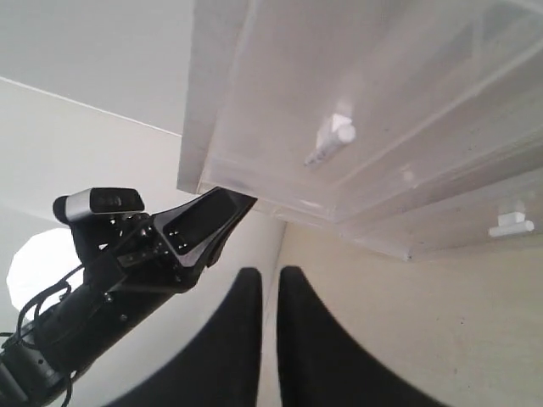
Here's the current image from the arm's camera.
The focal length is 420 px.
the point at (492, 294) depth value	29.0 centimetres
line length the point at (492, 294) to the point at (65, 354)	31.0 centimetres
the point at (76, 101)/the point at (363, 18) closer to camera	the point at (363, 18)
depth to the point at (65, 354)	31.5 centimetres
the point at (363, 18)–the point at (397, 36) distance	1.4 centimetres
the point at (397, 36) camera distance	14.3 centimetres
